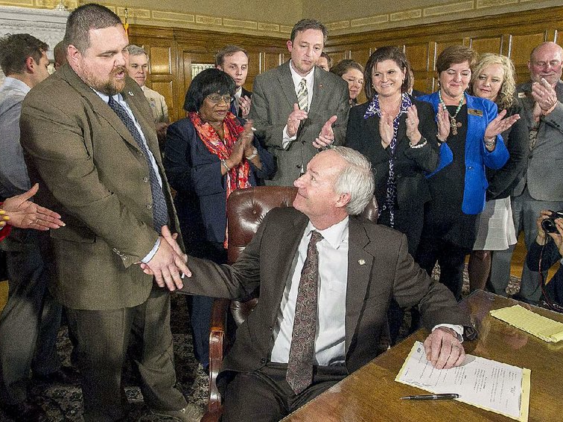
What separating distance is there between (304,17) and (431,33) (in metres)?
2.51

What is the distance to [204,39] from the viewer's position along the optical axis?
303 inches

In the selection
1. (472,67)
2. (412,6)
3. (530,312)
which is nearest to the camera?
(530,312)

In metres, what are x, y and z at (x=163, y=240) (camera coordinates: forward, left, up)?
(1.68, 0.41, -0.10)

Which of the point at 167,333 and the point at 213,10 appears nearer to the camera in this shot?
the point at 167,333

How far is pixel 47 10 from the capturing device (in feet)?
18.3

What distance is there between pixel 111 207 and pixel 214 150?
993 mm

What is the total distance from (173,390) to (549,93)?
8.83 ft

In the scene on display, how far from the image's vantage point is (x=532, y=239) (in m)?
3.22

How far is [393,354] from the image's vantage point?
1352 millimetres

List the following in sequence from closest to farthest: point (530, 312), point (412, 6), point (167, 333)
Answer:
1. point (530, 312)
2. point (167, 333)
3. point (412, 6)

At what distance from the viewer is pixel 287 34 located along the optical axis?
339 inches

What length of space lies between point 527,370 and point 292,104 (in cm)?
200

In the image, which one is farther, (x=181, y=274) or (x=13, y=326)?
(x=13, y=326)

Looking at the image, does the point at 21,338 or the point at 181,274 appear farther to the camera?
the point at 21,338

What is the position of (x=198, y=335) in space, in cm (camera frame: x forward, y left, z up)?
(259, 45, -67)

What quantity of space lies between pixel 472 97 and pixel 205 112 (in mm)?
1514

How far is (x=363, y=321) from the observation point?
5.19 ft

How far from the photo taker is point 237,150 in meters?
2.51

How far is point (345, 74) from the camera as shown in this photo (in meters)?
3.74

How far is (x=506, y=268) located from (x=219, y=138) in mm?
2185

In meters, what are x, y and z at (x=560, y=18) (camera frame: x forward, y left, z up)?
(5.94, -3.43, 2.37)

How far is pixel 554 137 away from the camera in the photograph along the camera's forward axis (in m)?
3.15
